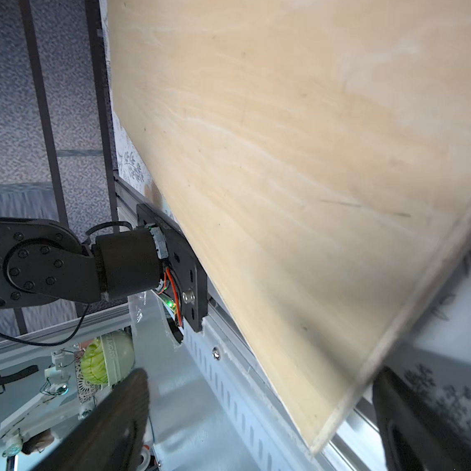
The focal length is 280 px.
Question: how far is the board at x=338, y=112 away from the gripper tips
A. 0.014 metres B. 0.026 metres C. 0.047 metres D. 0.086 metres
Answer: D. 0.086 metres

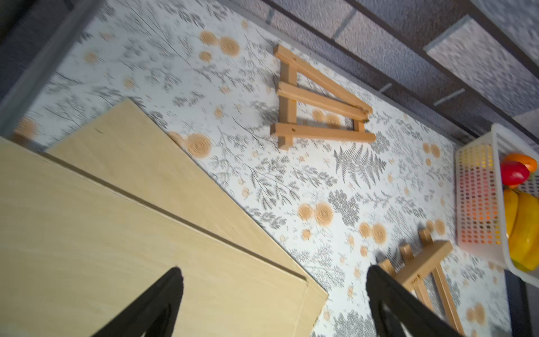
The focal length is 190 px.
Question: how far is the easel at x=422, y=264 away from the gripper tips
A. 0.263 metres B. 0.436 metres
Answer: B. 0.436 metres

